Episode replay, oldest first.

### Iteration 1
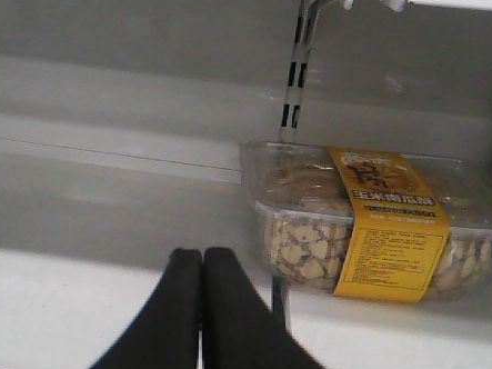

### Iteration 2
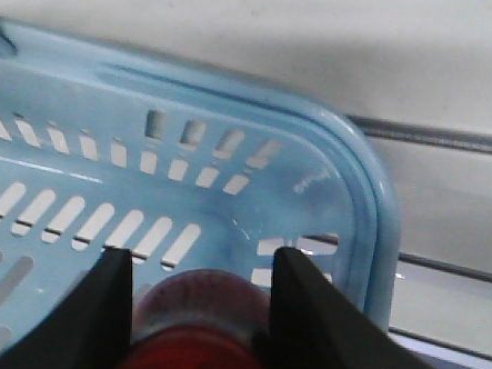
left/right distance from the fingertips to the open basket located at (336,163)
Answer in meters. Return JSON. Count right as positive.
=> {"right_m": 0.042}
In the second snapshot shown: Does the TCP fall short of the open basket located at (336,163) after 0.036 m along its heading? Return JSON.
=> {"value": true}
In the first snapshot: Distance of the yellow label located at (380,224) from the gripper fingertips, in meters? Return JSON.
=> {"value_m": 0.335}
